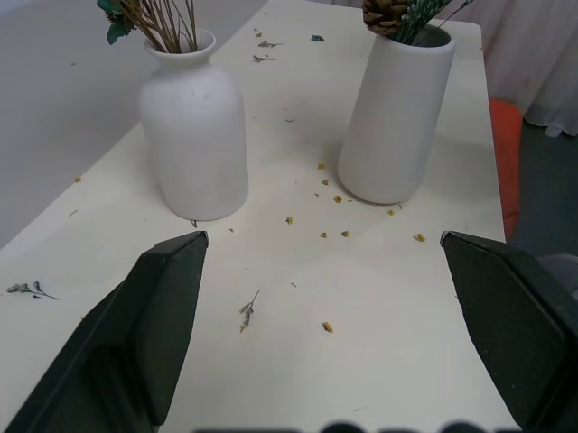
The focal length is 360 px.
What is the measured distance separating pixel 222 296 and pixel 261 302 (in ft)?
0.095

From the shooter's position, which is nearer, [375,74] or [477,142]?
[375,74]

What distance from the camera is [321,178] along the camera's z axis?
1.142ft

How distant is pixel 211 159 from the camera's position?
0.855 feet

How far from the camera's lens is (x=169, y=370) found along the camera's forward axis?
73 millimetres

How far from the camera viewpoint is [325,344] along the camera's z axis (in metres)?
0.238

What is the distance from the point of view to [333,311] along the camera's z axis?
9.99 inches

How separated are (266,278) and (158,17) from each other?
188 millimetres

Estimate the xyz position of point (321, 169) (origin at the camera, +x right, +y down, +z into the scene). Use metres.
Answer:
(0.031, -0.051, 0.356)

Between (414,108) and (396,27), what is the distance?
57 millimetres

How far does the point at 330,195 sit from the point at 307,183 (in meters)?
0.026

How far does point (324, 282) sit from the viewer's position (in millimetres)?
269

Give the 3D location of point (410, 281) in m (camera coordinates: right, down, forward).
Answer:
(0.092, 0.048, 0.272)

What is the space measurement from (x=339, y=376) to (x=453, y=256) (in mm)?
157

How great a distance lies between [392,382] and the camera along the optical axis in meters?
0.222

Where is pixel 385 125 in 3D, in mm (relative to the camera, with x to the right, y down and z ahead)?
(73, -72, 271)

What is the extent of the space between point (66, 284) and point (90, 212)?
73 millimetres

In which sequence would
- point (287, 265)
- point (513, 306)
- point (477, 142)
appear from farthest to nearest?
1. point (477, 142)
2. point (287, 265)
3. point (513, 306)

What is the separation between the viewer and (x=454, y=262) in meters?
0.095

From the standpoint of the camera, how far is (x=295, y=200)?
0.326 meters

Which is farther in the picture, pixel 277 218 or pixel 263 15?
pixel 263 15

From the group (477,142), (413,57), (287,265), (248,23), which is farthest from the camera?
(248,23)

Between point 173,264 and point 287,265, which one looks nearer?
point 173,264
